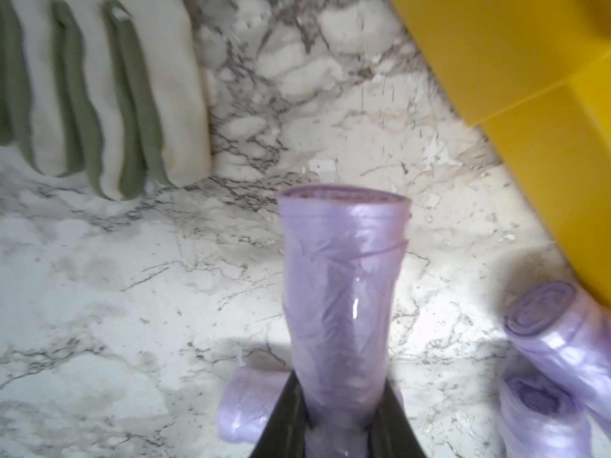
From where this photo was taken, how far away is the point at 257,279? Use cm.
Around 16 centimeters.
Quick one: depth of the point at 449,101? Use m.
Roughly 0.12 meters from the viewpoint.
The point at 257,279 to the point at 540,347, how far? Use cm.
roughly 14 centimeters
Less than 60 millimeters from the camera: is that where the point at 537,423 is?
no
